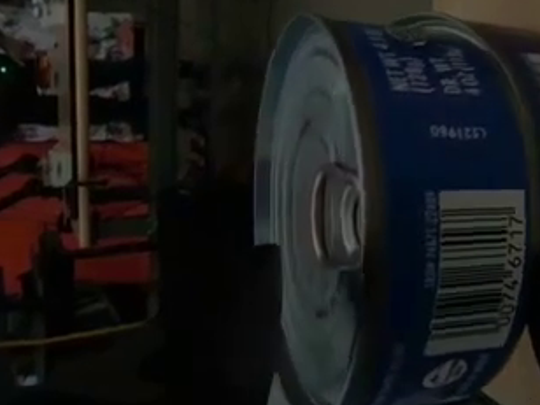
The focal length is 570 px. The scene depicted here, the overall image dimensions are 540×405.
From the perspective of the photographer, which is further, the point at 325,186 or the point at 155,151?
the point at 155,151

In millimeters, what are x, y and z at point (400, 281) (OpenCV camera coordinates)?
(23, 14, 97)

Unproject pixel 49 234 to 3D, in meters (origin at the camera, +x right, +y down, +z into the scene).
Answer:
(-0.923, 0.130, 2.615)

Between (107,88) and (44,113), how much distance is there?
27.2cm

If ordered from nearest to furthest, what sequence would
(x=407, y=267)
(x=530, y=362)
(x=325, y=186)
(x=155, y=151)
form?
(x=407, y=267), (x=325, y=186), (x=530, y=362), (x=155, y=151)

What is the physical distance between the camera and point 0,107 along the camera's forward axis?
2618 millimetres

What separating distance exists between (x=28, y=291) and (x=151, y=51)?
113.8 cm

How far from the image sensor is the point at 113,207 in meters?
2.618

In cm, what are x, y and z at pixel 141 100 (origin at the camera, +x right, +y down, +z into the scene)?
(-56.1, -45.5, 263.1)

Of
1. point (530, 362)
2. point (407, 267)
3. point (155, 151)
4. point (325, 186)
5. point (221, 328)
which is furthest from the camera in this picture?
point (155, 151)

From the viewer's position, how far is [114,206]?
2.615 meters

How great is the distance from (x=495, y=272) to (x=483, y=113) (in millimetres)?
30

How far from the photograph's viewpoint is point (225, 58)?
269.0cm

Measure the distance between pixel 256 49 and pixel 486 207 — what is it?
238.0 centimetres

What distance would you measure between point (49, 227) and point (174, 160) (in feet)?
2.199

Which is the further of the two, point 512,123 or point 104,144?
point 104,144

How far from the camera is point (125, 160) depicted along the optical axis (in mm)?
2663

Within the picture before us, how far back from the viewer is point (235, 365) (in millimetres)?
77

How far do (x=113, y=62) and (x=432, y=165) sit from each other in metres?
2.656

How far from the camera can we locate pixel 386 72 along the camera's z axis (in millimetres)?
103

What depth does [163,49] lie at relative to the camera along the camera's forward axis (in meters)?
2.408

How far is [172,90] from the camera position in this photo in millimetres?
2472

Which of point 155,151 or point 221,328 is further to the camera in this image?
point 155,151
